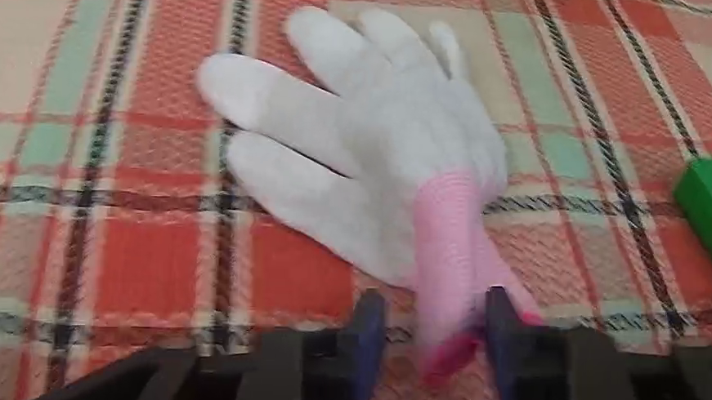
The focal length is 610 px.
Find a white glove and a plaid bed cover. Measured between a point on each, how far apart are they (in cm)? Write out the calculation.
White glove: pixel (383, 166), depth ≈ 18.9 cm
Plaid bed cover: pixel (6, 140), depth ≈ 18.4 cm
Gap in the image plane ≈ 14.3 cm
Depth gap = 18.9 - 18.4 = 0.5 cm
Distance = √(gap in the image plane² + depth gap²) = √(14.3² + 0.5²) = 14.3 cm
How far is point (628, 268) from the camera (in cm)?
21.1
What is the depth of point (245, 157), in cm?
19.7
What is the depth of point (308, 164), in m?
0.20
